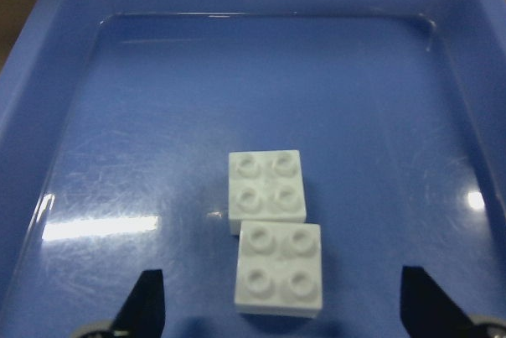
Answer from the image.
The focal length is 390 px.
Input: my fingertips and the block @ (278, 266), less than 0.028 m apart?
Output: Yes.
